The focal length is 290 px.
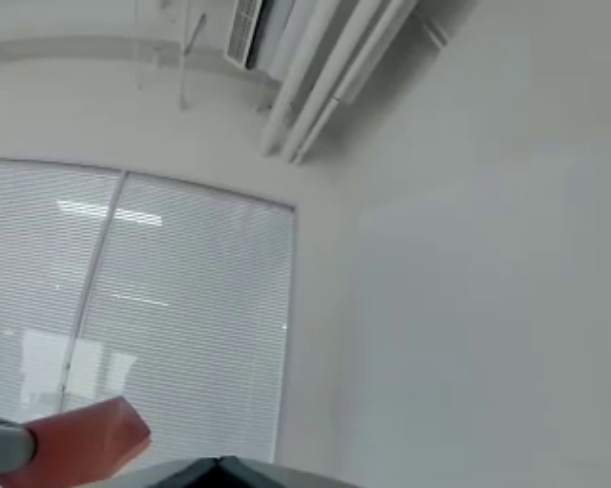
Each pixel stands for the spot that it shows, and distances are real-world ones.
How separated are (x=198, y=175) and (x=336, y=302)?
113.2 cm

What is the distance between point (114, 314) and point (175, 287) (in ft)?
1.118

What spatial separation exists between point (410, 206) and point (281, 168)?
38.03 inches

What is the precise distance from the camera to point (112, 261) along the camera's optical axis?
127.1cm

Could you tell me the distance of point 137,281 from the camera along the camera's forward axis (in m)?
1.280

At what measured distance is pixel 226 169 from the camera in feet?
5.958

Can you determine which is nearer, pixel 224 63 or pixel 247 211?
pixel 247 211

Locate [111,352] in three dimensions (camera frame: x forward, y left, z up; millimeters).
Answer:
(1063, 899, -479)

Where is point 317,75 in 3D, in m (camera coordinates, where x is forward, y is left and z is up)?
(1.635, -0.103, 0.961)

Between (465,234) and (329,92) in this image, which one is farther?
(329,92)

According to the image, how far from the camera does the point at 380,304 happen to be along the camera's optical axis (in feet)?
4.425

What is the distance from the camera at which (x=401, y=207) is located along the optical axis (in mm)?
1402

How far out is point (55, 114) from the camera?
1537mm

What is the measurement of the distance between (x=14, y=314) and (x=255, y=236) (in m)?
1.396

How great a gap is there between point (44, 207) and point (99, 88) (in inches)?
44.31

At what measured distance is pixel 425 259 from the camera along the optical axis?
3.805 ft

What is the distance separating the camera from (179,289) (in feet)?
4.459

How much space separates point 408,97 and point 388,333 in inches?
46.42

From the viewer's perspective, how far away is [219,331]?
1349mm

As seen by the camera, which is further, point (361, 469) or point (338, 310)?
point (338, 310)

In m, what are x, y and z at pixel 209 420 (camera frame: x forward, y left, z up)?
(1.122, 0.425, -0.826)

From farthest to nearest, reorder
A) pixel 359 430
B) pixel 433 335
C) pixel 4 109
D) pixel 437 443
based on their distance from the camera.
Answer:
pixel 4 109 > pixel 359 430 > pixel 433 335 > pixel 437 443

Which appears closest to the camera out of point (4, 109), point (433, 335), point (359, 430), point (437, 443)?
point (437, 443)
